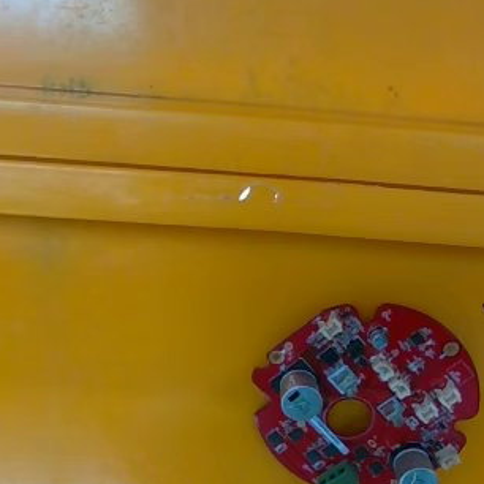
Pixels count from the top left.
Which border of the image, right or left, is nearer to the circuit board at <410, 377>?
Right.

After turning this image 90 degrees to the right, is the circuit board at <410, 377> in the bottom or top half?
Bottom.

